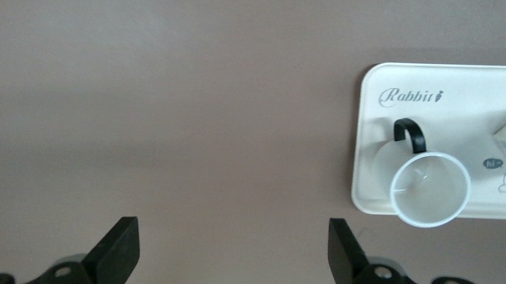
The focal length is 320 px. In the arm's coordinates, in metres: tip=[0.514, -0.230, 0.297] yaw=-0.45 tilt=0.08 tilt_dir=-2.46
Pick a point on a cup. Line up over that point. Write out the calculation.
Cup: pixel (430, 188)
Spot straight below the gripper: (253, 123)
Gap right in the picture ~ 0.251 m
Gap up in the picture ~ -0.093 m
Picture right, in the arm's axes = (cos(yaw), sin(yaw)) = (cos(-0.45), sin(-0.45)) = (0.900, -0.435)
Picture up, in the arm's axes = (-sin(yaw), cos(yaw)) = (0.435, 0.900)
Move = gap right * picture right + gap up * picture up = 0.251 * (0.900, -0.435) + (-0.093) * (0.435, 0.900) = (0.185, -0.193) m
Goal = tip + move = (0.514, -0.230) + (0.185, -0.193) = (0.699, -0.423) m
Length of the move = sqrt(0.185**2 + (-0.193)**2) = 0.267 m
Lined up before the move (within 0.02 m)? 0.267 >= 0.02, so no
